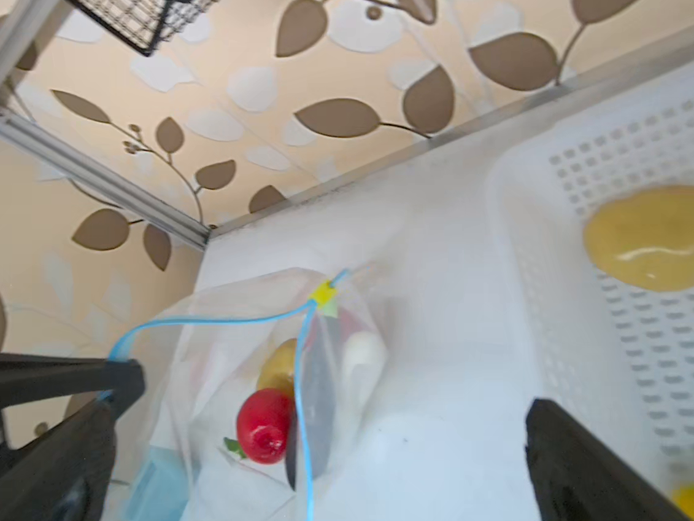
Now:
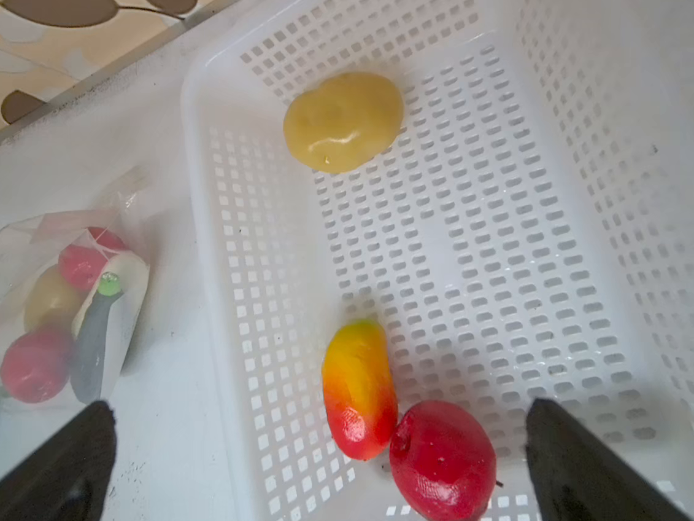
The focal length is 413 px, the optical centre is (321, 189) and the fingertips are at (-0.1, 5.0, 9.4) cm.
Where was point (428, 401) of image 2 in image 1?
out of view
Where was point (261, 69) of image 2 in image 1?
[566, 172]
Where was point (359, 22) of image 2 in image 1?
out of view
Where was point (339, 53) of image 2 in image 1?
[659, 165]
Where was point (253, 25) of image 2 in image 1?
[574, 129]
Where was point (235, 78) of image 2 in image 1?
[538, 178]
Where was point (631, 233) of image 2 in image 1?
out of view
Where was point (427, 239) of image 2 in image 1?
out of view
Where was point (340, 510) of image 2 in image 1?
out of view
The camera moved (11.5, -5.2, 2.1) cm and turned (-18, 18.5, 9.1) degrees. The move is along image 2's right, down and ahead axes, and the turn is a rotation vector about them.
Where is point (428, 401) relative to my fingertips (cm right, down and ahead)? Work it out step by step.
Same point in image 1: out of view, so can't triangulate
Estimated depth ~ 26.3 cm
Right of the camera ~ 6.8 cm
Down from the camera ~ 12.7 cm
From the fingertips = (right, down, depth) - fingertips = (6.8, 12.7, 26.3) - (-0.1, 5.0, 9.4) = (6.9, 7.7, 16.9) cm
Would closing now pinch that exact spot? no
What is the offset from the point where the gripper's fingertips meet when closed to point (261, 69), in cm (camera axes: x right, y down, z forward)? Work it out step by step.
Same point in image 1: (566, 172)
Lens distortion: small
With the camera's turn undone = (566, 172) rotated by (18, -18.5, -9.1) degrees = (405, 19)
Disparity in x = 405 - 261 = 144 px
Pixels from centre = 405 - 321 = 84 px
Depth = (focal length * move right - pixels from centre * move ahead) / disparity = (413 * 11.5 - 84 * 2.1) / 144 = (4749.5 - 176.4) / 144 = 4573.1 / 144 = 31.8 cm
Right of the camera ~ -4.6 cm
Down from the camera ~ -8.6 cm
From the fingertips = (right, down, depth) - fingertips = (-4.6, -8.6, 31.8) - (-0.1, 5.0, 9.4) = (-4.5, -13.6, 22.4) cm
Would closing now pinch that exact spot? no
